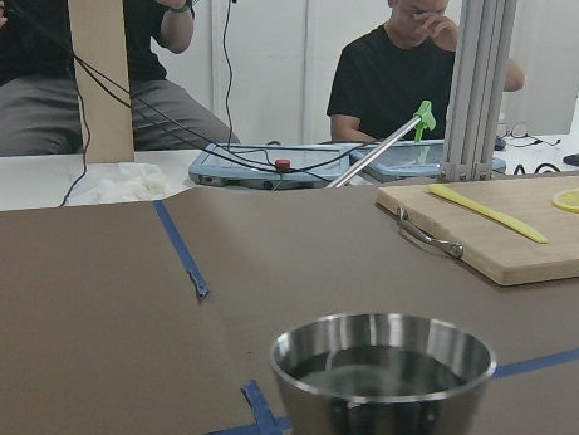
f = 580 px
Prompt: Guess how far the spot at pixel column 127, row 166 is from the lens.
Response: around 1188 mm

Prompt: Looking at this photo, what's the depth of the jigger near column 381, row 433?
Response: around 105 mm

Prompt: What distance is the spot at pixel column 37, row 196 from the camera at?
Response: around 992 mm

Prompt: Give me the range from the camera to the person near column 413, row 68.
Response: around 1826 mm

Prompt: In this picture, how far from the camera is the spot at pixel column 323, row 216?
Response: around 619 mm

